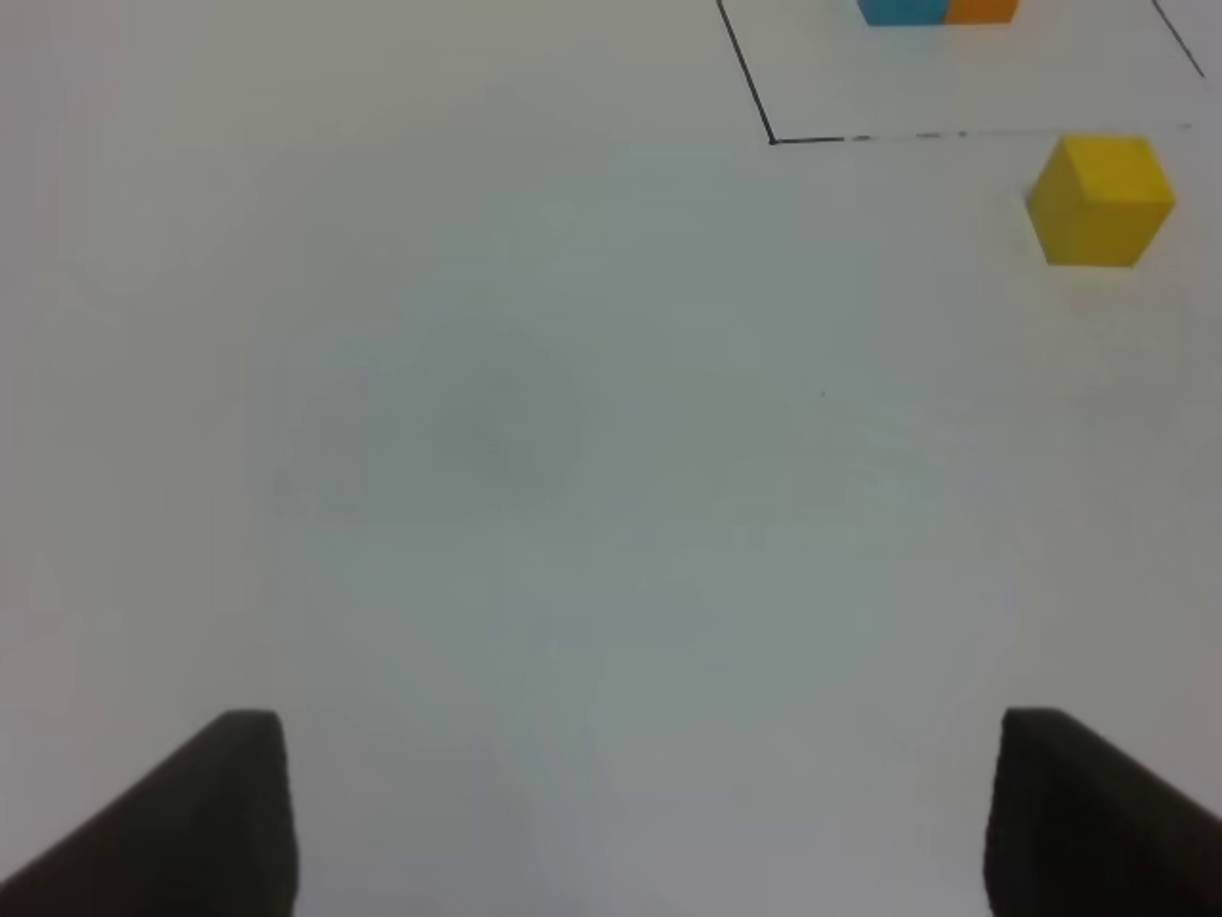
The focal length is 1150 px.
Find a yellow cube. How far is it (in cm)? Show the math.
Pixel: (1100, 199)
Opposite edges: (1028, 201), (1173, 201)
Span in the image = 1173 − 1028 = 145 px
Physical span ≈ 5.9 cm
Depth = focal length × physical span / span in the image = 1150 × 5.9 / 145 = 46.8 cm
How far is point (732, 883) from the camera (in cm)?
33.1
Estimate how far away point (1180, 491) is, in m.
0.437
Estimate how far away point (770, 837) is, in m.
0.340
